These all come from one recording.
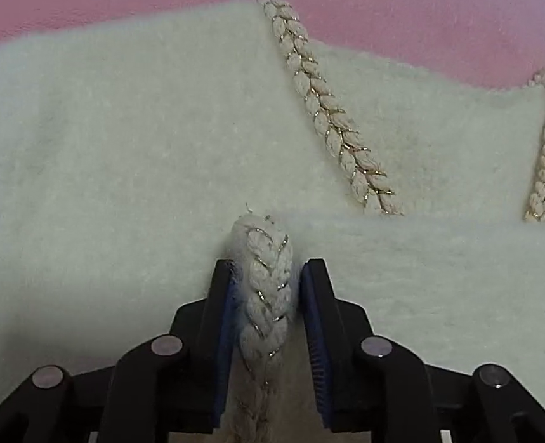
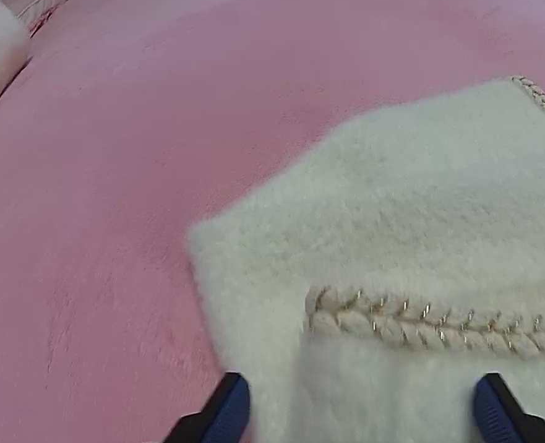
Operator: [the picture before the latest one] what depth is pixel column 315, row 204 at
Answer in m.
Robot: 0.128m or so.
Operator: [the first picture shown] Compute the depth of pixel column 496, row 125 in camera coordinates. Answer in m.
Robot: I'd estimate 0.156m.
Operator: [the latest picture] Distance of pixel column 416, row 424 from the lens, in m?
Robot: It's roughly 0.110m from the lens.
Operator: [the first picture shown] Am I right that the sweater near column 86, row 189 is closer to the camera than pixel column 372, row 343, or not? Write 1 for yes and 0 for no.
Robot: 0
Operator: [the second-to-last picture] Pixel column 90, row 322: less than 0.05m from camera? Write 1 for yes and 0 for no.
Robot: 0
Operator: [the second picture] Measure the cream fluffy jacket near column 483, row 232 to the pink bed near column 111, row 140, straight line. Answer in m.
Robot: I get 0.282m.
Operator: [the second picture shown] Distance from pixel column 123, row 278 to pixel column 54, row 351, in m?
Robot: Around 0.060m.
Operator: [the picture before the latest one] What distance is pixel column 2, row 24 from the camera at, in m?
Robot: I'd say 0.140m.
